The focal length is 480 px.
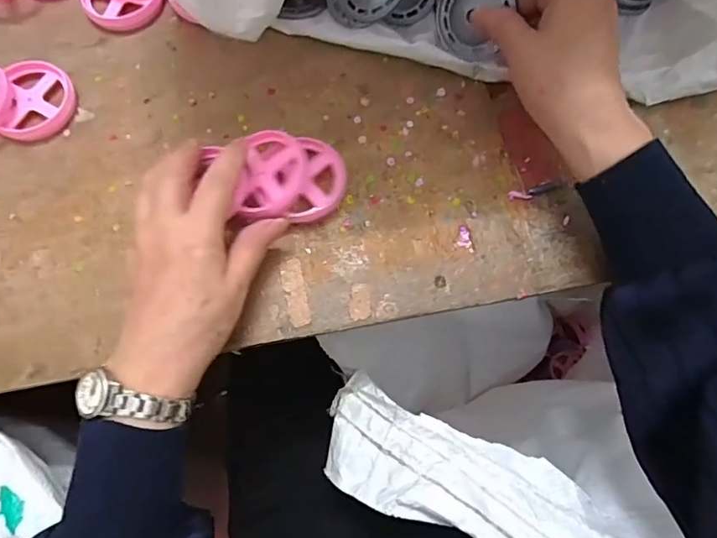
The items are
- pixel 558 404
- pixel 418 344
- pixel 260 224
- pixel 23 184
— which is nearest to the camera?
pixel 260 224

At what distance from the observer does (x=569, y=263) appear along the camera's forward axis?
1.121 feet

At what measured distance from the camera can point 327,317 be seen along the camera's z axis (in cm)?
32.8

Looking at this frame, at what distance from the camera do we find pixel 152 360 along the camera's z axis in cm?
26.3

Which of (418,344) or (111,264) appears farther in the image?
(418,344)

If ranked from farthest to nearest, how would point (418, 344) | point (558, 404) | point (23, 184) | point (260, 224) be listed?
point (418, 344) > point (558, 404) > point (23, 184) > point (260, 224)

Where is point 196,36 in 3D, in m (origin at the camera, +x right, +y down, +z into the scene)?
(-0.132, -0.189, 0.394)

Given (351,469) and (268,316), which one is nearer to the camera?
(268,316)

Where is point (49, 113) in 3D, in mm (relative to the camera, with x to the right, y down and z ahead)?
(-236, -118, 367)

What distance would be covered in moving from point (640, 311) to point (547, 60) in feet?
0.53

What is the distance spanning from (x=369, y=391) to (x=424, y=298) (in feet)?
0.33

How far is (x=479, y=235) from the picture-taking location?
34.9 cm

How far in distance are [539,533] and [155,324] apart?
0.28 m

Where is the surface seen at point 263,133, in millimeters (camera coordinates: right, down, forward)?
(-66, -94, 337)

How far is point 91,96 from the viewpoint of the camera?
1.243 feet

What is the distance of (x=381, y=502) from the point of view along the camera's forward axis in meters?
0.35

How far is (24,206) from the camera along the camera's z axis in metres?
0.35

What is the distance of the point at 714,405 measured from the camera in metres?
0.26

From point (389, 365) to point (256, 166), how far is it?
363 mm

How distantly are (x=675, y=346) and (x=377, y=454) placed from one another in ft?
0.69

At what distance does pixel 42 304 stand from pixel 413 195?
26.8 centimetres

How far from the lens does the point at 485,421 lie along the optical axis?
1.908ft

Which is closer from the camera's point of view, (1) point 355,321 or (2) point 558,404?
(1) point 355,321
